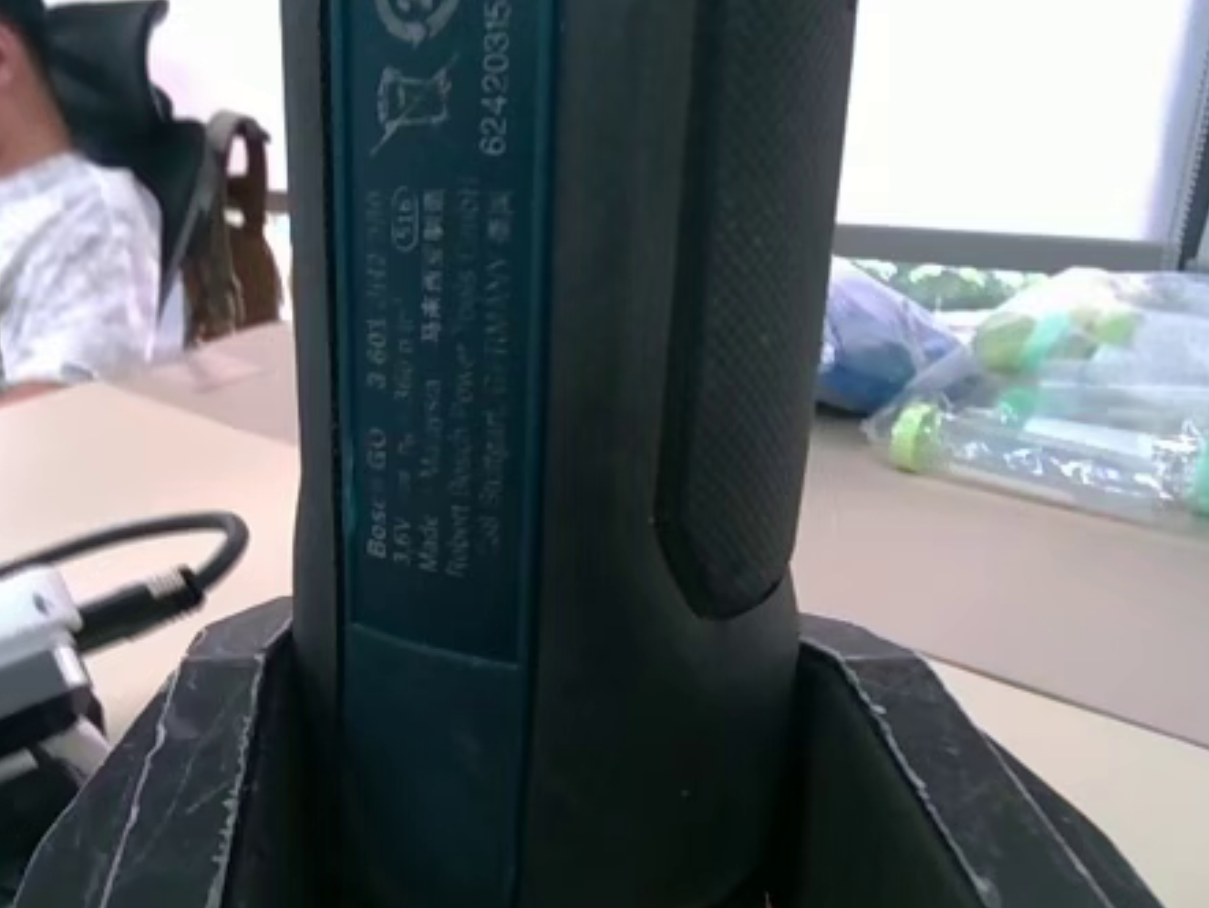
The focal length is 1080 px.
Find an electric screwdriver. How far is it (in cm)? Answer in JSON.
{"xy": [564, 187], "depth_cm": 5.9}
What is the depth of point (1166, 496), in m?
0.471
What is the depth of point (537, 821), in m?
0.069
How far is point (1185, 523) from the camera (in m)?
0.467
